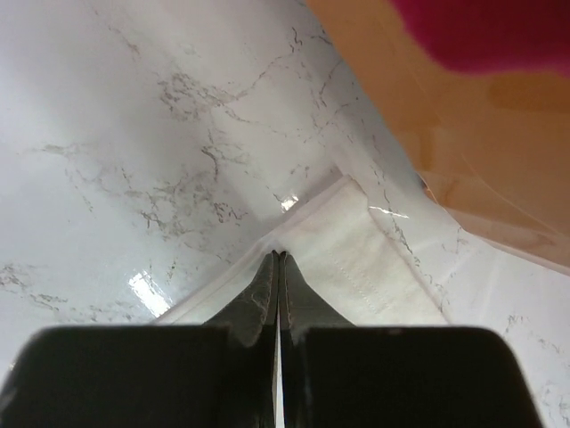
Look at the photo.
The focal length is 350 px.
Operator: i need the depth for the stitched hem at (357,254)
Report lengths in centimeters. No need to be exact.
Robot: 16
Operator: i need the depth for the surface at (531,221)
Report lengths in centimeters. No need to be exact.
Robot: 9
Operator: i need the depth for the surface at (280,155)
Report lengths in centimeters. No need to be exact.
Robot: 15
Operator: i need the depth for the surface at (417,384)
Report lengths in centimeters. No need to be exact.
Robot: 3
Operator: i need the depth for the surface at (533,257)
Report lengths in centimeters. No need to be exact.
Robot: 10
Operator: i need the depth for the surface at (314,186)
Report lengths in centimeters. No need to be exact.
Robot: 15
